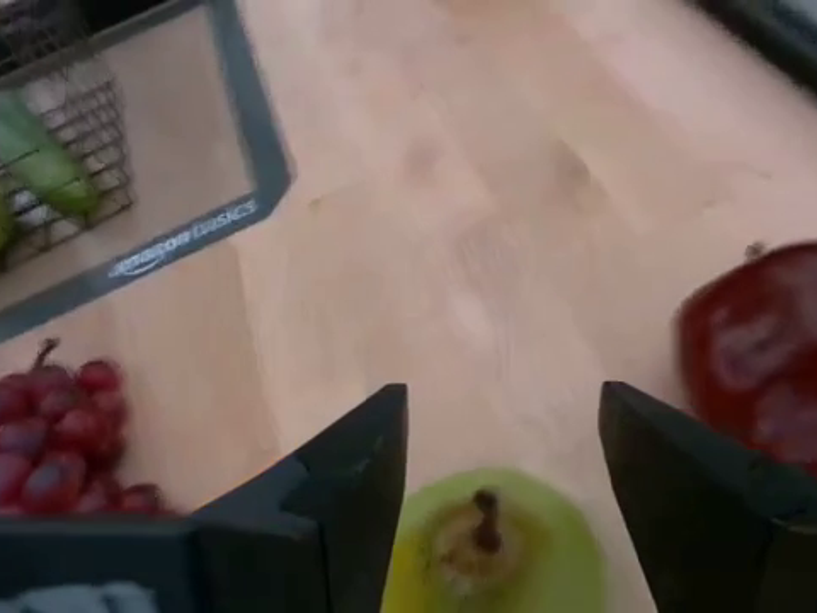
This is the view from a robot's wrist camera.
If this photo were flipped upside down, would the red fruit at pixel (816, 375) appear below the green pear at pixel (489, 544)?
Yes
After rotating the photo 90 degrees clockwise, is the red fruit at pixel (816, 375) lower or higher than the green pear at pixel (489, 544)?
Lower
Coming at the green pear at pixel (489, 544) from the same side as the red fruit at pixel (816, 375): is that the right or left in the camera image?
Right
